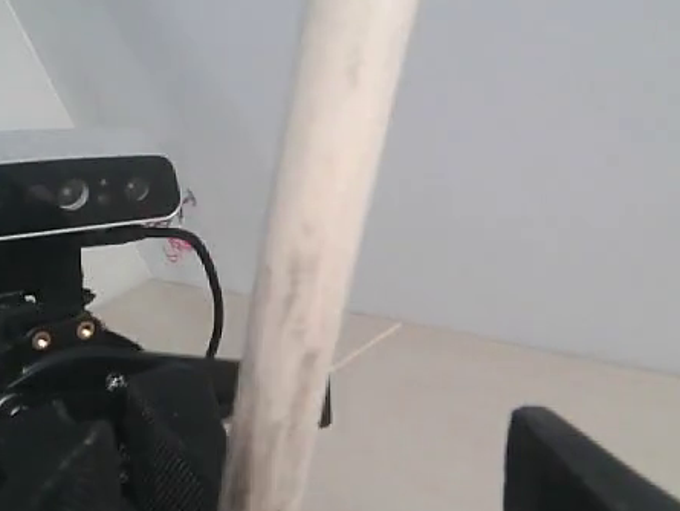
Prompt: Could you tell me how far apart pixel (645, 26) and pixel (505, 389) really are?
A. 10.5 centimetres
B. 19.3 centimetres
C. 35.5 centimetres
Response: C.

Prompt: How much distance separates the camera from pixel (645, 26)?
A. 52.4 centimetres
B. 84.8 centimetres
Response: A.

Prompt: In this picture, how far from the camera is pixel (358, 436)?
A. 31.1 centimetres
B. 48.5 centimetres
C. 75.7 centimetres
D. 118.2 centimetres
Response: C.

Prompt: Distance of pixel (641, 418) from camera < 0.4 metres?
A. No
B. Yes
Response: A.

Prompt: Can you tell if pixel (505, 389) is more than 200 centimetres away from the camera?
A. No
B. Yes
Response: A.

